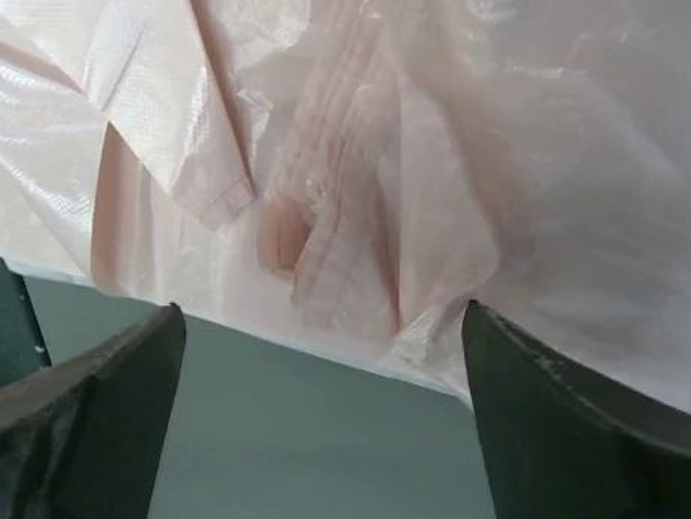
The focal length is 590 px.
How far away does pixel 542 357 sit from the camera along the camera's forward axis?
11.2 centimetres

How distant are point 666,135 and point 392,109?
0.069 meters

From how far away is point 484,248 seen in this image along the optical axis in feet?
0.530

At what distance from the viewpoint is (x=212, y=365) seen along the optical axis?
0.227 m

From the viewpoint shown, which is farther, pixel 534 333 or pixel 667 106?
pixel 534 333

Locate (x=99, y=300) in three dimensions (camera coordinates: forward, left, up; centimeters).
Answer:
(22.1, 9.3, -1.5)

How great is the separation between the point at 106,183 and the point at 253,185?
0.054 m

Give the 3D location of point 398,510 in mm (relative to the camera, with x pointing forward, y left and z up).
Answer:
(246, -22, -103)

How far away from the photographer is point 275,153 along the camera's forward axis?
170mm

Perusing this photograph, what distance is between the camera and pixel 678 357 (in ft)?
0.583

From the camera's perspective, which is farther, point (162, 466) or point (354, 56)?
point (162, 466)

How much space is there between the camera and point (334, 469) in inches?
9.52

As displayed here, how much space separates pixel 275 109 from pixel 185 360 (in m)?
0.111

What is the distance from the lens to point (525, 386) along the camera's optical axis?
0.108 meters

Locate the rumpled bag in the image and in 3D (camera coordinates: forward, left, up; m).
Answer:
(458, 100), at (0.152, -0.029, 0.041)

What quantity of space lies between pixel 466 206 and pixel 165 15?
99 mm

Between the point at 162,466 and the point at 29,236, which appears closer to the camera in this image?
the point at 29,236

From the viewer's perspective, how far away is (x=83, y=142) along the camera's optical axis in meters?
0.188
